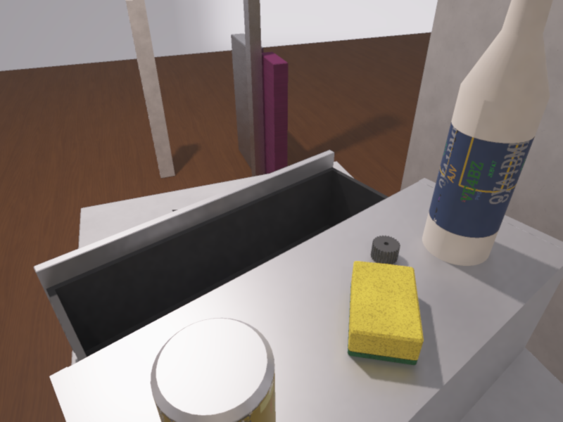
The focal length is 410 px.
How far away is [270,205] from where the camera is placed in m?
0.665

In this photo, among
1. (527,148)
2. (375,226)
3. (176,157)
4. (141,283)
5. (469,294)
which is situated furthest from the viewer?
(176,157)

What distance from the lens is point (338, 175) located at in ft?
2.358

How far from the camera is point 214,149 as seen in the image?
2.648 metres

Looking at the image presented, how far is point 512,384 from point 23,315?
1612mm

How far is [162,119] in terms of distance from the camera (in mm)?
2163

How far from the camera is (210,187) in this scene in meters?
0.943

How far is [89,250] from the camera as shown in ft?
1.654

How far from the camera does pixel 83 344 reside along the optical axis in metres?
0.552

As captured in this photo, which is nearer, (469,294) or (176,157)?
(469,294)

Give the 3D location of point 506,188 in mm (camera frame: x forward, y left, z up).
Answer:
(400, -221, 22)

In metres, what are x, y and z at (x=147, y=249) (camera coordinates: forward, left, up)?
(0.549, 0.181, -0.052)

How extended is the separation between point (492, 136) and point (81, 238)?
2.379ft

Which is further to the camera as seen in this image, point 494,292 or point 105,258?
point 105,258

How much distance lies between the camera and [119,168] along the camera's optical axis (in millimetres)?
2442

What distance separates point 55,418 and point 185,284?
0.924 m

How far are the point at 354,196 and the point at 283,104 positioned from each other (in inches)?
51.66
